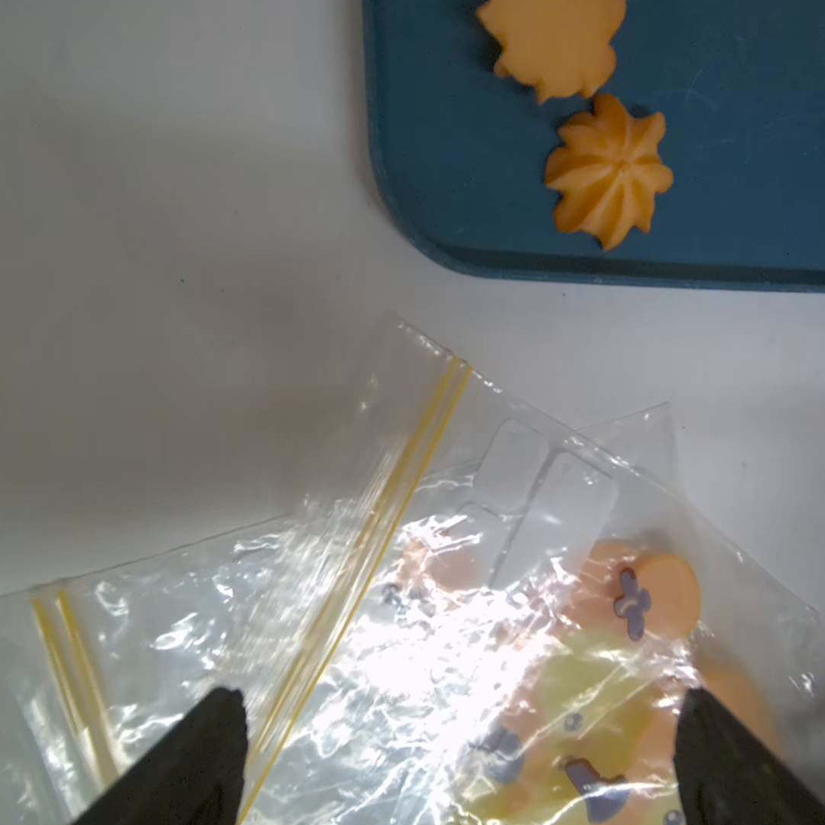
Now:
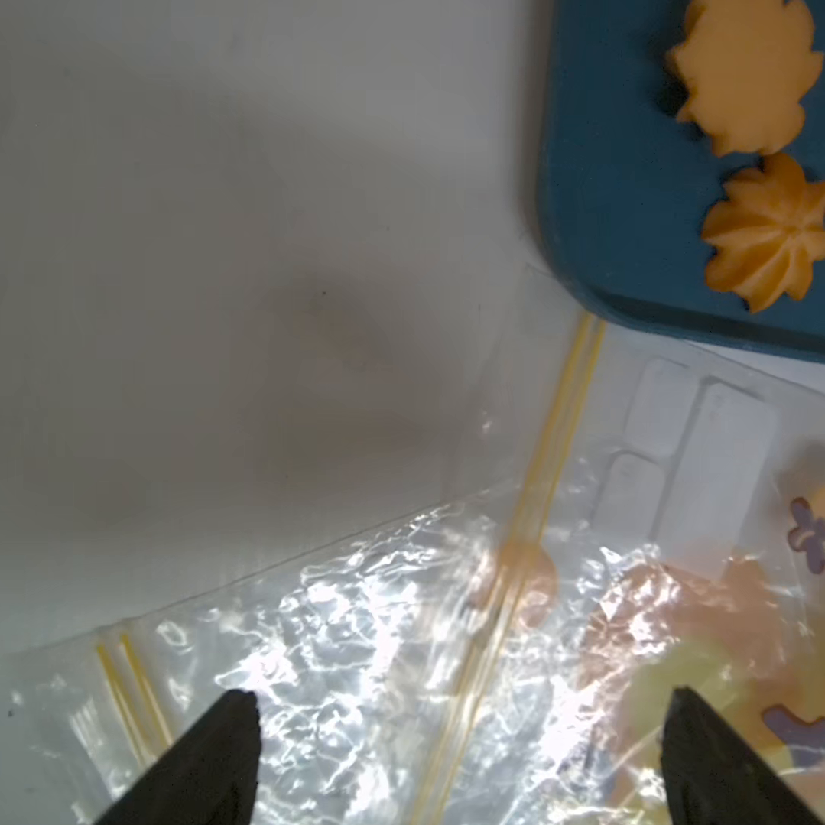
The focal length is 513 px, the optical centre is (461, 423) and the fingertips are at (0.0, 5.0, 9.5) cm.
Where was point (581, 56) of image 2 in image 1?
[399, 25]
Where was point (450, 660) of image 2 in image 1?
[374, 627]
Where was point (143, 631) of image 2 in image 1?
[79, 591]
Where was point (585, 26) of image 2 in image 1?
out of view
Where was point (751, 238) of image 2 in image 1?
[588, 178]
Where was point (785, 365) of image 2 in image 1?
[640, 294]
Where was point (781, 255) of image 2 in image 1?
[616, 190]
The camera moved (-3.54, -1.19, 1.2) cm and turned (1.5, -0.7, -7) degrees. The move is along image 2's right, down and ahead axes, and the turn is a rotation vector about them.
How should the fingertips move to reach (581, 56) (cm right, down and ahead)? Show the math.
Match in image 1: (399, 25)
Lens distortion: small
Without the rotation = (399, 25) rotated by (-1.5, 0.7, 7) degrees = (454, 42)
Parallax in x = 454 - 581 = -127 px
Pixels from centre = 454 - 461 = -7 px
Depth = (focal length * move right - pixels from centre * move ahead) / parallax = (513 * (-3.54) - (-7) * 1.2) / (-127) = (-1816.02 - (-8.4)) / (-127) = -1807.62 / (-127) = 14.2 cm
Right of the camera ≈ 3.3 cm
Down from the camera ≈ -9.5 cm
Offset = (right, down, depth) - fingertips = (3.3, -9.5, 14.2) - (0.0, 5.0, 9.5) = (3.3, -14.5, 4.7) cm
Between the fingers? no
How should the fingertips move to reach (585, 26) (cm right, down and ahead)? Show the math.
Match in image 1: out of view, so can't triangulate
Depth by eye ≈ 13.9 cm
Right of the camera ≈ 3.4 cm
Down from the camera ≈ -10.1 cm
Offset = (right, down, depth) - fingertips = (3.4, -10.1, 13.9) - (0.0, 5.0, 9.5) = (3.4, -15.1, 4.4) cm
Between the fingers? no
